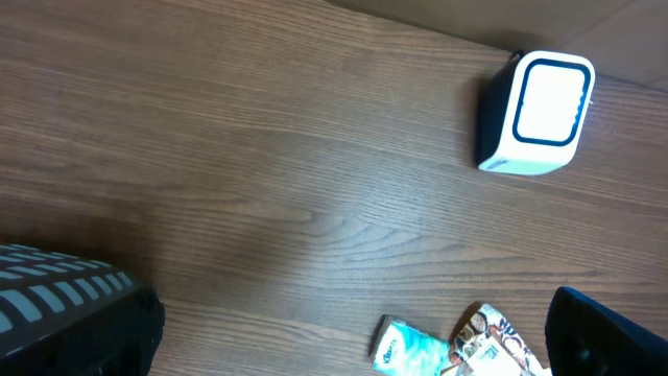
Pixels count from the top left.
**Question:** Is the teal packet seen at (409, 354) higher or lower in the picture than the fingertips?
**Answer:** lower

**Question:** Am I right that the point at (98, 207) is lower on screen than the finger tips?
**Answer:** no

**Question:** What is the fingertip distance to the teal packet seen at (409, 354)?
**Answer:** about 31.2 cm

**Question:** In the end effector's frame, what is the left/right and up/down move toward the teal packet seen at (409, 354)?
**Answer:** right: 7.9 cm / down: 24.6 cm

